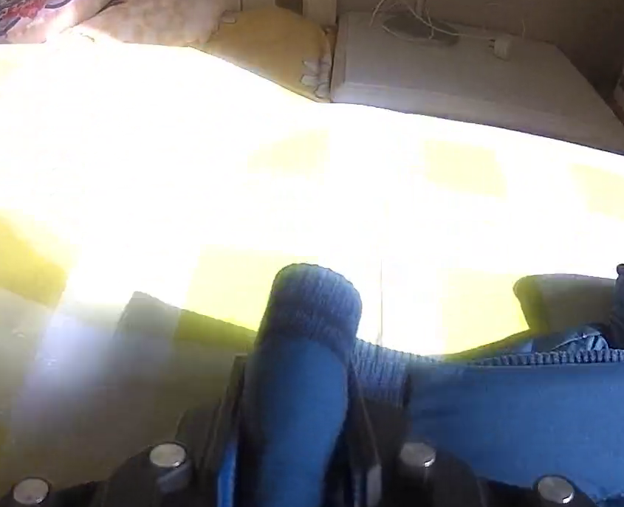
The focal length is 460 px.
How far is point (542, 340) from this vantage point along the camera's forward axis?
0.612 feet

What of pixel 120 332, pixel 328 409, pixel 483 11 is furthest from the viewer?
pixel 483 11

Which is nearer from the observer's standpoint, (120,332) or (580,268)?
(120,332)

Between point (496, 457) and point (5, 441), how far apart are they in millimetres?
175

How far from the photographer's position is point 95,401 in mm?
160

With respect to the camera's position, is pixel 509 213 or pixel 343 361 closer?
pixel 343 361

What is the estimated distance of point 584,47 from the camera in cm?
86.6

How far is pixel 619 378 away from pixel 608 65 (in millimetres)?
1100

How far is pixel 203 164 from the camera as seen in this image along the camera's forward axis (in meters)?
0.257

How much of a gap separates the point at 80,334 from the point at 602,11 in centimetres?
115.4

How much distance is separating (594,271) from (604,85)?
1.001 m

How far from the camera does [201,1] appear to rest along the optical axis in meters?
0.731

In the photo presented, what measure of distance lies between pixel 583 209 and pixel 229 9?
82.4 cm

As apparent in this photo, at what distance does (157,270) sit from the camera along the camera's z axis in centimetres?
20.6

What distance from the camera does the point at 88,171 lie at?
22.2 cm

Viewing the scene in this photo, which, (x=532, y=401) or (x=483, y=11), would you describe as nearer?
(x=532, y=401)

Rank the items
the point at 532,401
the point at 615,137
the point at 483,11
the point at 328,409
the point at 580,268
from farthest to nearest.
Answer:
1. the point at 483,11
2. the point at 615,137
3. the point at 580,268
4. the point at 532,401
5. the point at 328,409

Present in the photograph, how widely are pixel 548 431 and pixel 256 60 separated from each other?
0.705 metres

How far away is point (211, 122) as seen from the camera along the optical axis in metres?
0.280

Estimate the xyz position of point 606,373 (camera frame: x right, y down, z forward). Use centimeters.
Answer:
(10.8, 4.3, 13.7)

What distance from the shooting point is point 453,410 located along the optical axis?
133mm

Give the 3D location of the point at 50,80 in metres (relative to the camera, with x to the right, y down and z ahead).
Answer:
(-0.167, -0.113, 0.245)

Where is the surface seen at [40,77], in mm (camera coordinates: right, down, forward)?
(-177, -116, 245)
